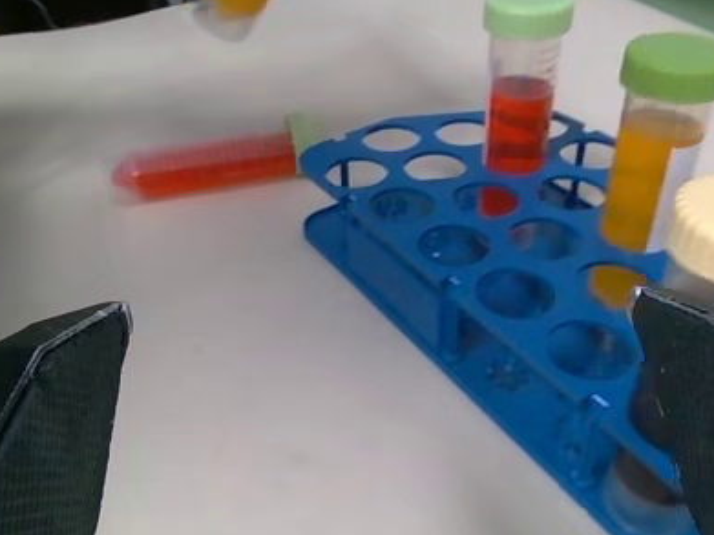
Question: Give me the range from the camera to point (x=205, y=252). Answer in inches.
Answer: 14.0 inches

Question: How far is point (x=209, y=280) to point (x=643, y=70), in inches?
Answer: 8.0 inches

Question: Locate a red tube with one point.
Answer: (x=525, y=94)

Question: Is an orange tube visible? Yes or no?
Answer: yes

